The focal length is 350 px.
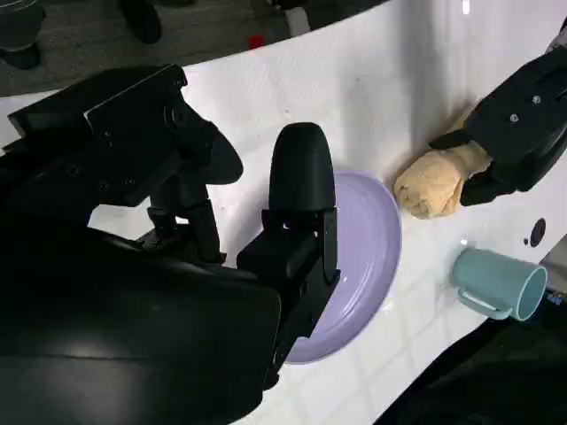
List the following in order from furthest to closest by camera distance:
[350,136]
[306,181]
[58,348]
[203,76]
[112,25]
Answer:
[112,25] > [350,136] > [203,76] > [306,181] > [58,348]

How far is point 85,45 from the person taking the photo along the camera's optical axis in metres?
0.832

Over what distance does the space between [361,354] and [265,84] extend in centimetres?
36.5

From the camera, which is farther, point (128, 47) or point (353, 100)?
point (128, 47)

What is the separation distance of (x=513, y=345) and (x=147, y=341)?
1.002 m

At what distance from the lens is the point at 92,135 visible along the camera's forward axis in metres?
0.077

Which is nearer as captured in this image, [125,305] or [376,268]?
[125,305]

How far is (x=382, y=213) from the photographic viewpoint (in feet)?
1.286

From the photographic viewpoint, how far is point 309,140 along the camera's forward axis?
12.9 centimetres

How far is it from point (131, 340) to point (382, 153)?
1.200ft

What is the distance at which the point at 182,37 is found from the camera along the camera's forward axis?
3.045ft

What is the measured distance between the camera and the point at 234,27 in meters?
0.987

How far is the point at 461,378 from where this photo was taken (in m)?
0.771

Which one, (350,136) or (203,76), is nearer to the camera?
(203,76)

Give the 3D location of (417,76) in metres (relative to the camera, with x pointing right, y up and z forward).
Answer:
(0.151, 0.152, 0.388)

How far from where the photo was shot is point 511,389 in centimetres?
74.1

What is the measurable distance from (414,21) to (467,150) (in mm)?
151

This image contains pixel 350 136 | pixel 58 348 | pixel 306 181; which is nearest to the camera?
pixel 58 348

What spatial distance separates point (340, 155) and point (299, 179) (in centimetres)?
24.1

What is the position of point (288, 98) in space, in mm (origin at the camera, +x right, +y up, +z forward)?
(4, 100, 308)

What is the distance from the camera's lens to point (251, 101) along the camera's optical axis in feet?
0.950

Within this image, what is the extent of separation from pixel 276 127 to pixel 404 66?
0.568 ft

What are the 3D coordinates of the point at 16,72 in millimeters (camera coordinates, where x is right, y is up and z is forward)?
(-611, 318, 784)
